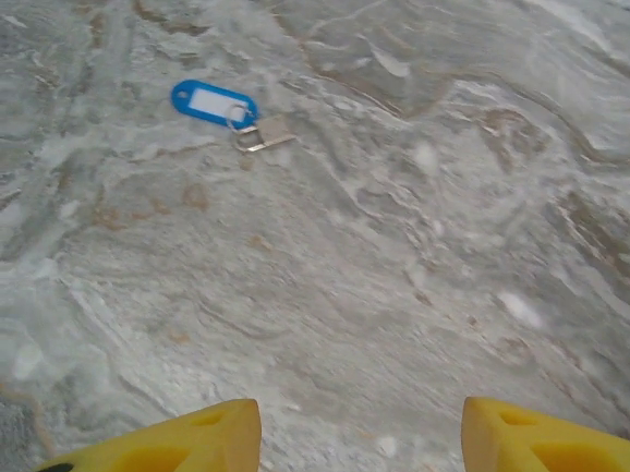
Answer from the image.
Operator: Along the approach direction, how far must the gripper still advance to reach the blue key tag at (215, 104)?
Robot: 19 cm.
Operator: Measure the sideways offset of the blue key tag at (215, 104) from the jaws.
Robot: 8 cm left.
